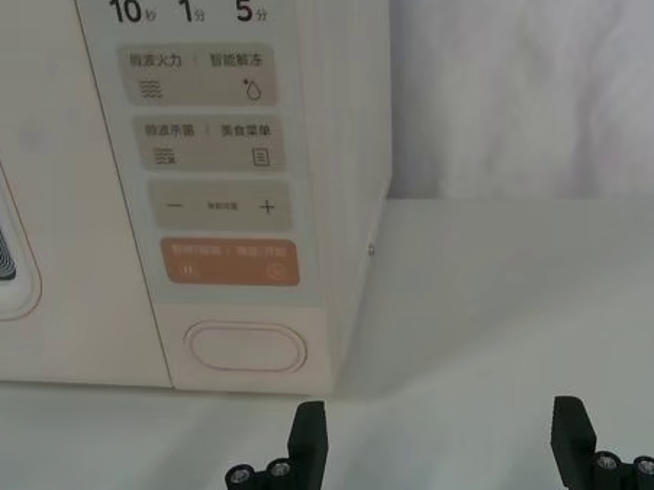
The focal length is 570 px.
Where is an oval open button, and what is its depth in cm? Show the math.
Pixel: (245, 348)
Edges: (186, 344), (304, 349)
Span in the image = √((304 - 186)² + (349 - 344)²) = 118 px
True span ≈ 5.6 cm
Depth = focal length × true span / span in the image = 570 × 5.6 / 118 = 27.1 cm
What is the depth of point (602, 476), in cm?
14.3
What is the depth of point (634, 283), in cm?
39.0
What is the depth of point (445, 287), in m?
0.39
